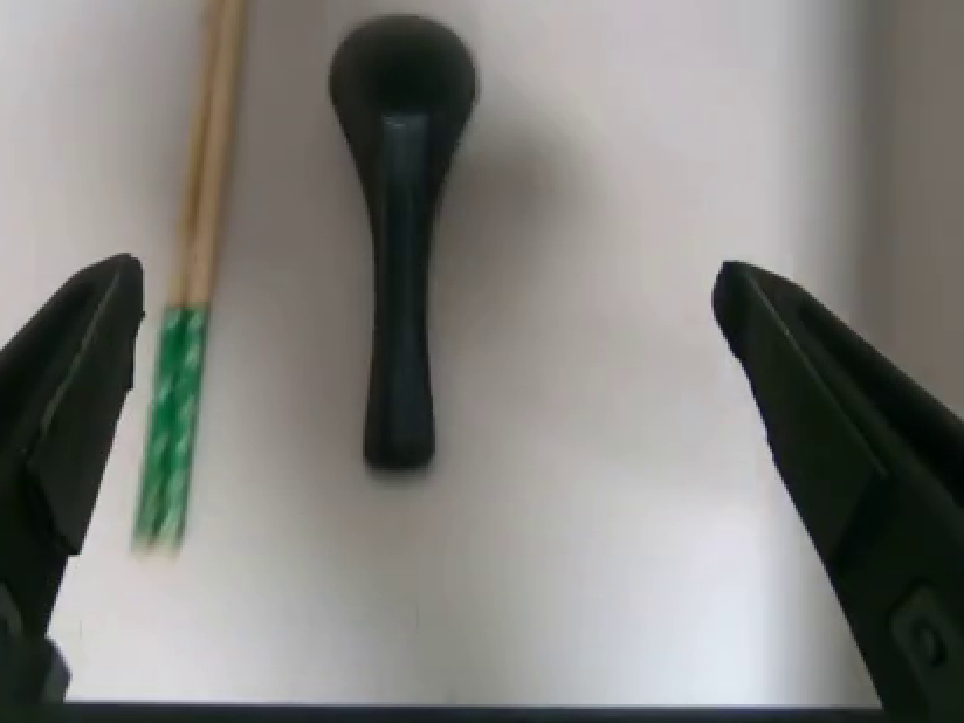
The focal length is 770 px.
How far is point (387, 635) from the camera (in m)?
0.238
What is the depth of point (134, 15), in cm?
25.1
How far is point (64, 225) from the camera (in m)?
0.248
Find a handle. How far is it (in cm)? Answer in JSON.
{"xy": [398, 408], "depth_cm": 23.1}
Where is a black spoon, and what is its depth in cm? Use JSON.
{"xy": [398, 69], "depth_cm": 22.3}
